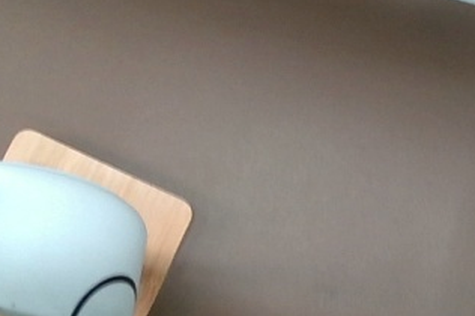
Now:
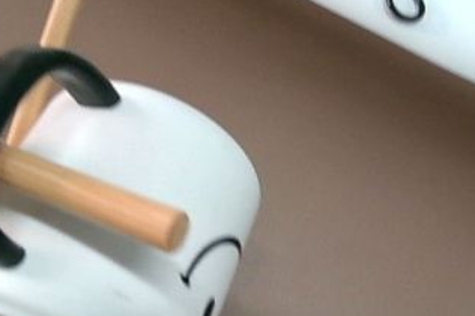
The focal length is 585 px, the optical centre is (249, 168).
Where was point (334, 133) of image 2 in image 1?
[269, 75]
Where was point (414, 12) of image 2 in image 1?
out of view
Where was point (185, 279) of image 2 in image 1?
out of view
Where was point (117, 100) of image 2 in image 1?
out of view
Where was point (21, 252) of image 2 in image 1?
out of view
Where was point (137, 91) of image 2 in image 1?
out of view
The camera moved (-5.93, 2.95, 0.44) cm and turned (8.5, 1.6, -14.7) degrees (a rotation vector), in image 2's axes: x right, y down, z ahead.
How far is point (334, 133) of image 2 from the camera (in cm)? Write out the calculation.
In image 1: (269, 75)
Lens distortion: small
With the camera's turn undone = (269, 75) rotated by (-8.5, -1.6, 14.7) degrees = (264, 168)
Parallax in x = 264 - 334 = -70 px
Pixels from centre = 264 - 249 = 15 px
Depth = (focal length · move right - pixels from centre · move ahead) / parallax = (585 · (-5.93) - 15 · 0.44) / (-70) = (-3469.05 - 6.6) / (-70) = -3475.65 / (-70) = 49.7 cm
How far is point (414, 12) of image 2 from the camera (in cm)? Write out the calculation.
In image 1: out of view, so can't triangulate
Estimated depth ≈ 54.3 cm
